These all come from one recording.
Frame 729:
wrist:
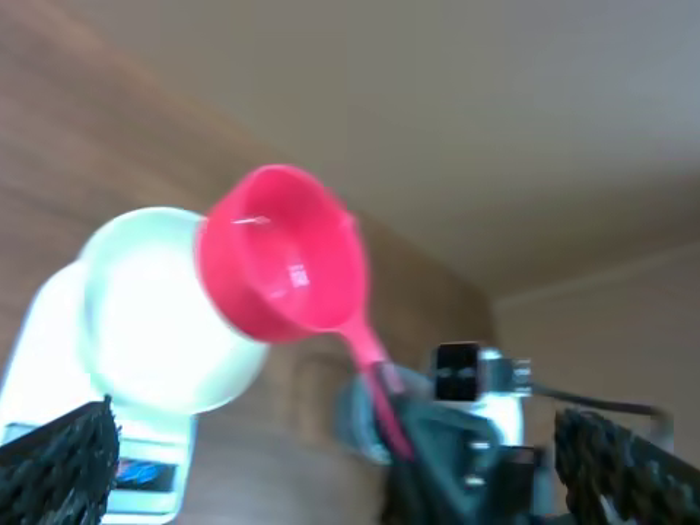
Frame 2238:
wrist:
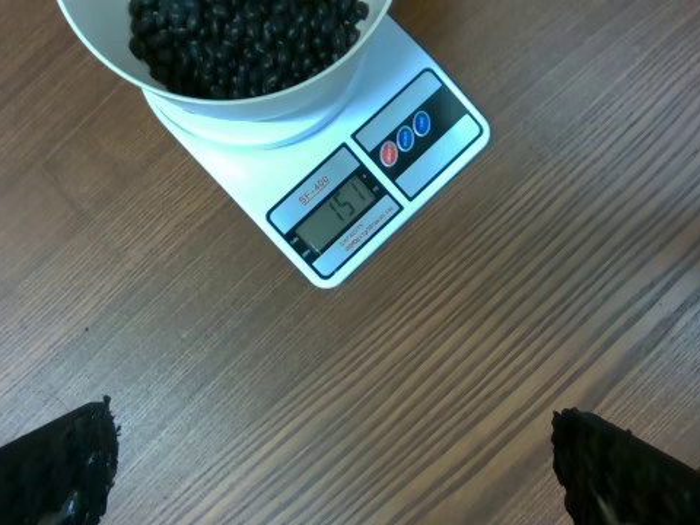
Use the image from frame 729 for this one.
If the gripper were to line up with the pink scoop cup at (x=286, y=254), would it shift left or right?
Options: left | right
left
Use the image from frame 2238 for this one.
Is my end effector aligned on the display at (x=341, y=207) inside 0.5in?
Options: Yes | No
No
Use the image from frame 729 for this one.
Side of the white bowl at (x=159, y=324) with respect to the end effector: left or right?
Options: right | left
left
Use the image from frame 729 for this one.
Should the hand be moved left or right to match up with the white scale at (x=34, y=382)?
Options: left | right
left
